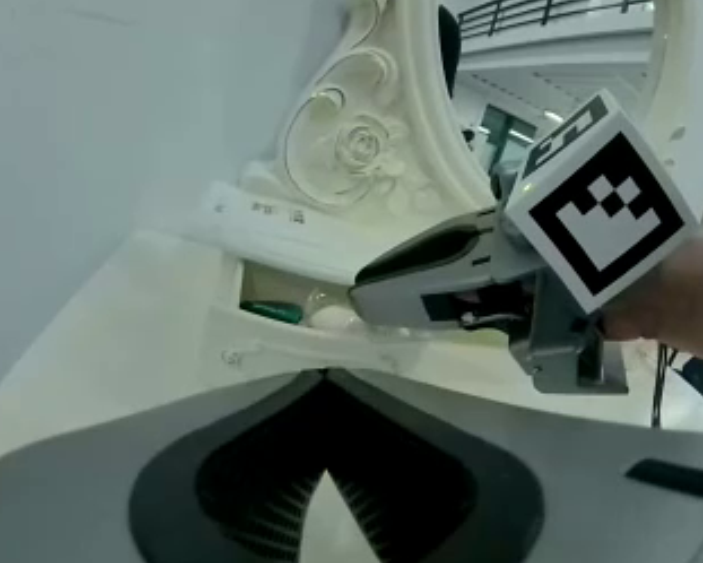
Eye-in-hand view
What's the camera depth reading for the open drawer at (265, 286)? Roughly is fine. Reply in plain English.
Close to 29 cm.
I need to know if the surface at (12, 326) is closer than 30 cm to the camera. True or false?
false
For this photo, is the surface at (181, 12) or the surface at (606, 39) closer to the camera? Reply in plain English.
The closer one is the surface at (181, 12).
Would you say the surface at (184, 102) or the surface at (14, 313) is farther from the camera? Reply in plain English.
The surface at (14, 313) lies farther out.
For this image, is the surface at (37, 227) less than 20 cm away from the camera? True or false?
false
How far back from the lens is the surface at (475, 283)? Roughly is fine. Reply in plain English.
I'd estimate 17 cm.
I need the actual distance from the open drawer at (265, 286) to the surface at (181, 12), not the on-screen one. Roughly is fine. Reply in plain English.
It's about 32 cm.
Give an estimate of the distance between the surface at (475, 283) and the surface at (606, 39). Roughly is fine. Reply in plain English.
My estimate is 498 cm.
